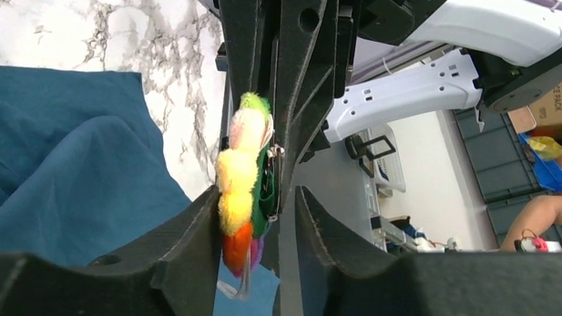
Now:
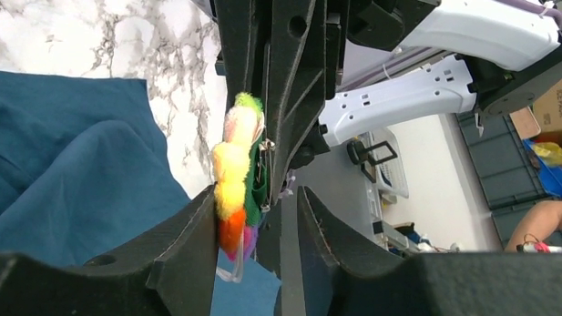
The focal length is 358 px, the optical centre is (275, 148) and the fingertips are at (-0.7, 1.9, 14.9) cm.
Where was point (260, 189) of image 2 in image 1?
[268, 198]
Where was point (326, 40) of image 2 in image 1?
[337, 35]
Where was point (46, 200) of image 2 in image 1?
[36, 202]
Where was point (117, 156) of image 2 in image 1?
[112, 153]
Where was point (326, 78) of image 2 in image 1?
[335, 76]
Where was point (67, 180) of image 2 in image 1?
[58, 181]
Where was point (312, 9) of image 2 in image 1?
[326, 1]
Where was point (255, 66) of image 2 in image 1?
[261, 63]
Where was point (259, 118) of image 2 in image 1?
[267, 122]
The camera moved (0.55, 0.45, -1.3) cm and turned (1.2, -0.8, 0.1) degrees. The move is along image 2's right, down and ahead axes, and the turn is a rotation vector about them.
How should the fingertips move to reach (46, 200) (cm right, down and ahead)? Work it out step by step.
Match in image 1: (36, 202)
Lens distortion: small, but the shift is too small to rely on once the turn is undone
Depth by eye ~ 24.2 cm
Right of the camera = (x - centre x) * depth / focal length = (46 - 275) * 24.2 / 358 = -15.5 cm
Down from the camera = (y - centre y) * depth / focal length = (200 - 148) * 24.2 / 358 = 3.5 cm
From the fingertips = (right, down, depth) - fingertips = (-15.5, 3.5, 24.2) - (-0.7, 1.9, 14.9) = (-14.8, 1.6, 9.3) cm
Would closing now pinch that exact spot? no
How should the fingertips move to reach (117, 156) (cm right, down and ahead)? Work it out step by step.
Match in image 1: (112, 153)
Lens distortion: small
Corrected for the turn = (112, 153) rotated by (-1.2, 0.8, -0.1) degrees = (118, 161)
Disparity in y = 161 - 156 = 5 px, too small to triangulate
Depth by eye ~ 35.5 cm
Right of the camera = (x - centre x) * depth / focal length = (117 - 275) * 35.5 / 358 = -15.7 cm
Down from the camera = (y - centre y) * depth / focal length = (156 - 148) * 35.5 / 358 = 0.8 cm
From the fingertips = (right, down, depth) - fingertips = (-15.7, 0.8, 35.5) - (-0.7, 1.9, 14.9) = (-15.0, -1.1, 20.6) cm
Would closing now pinch that exact spot? no
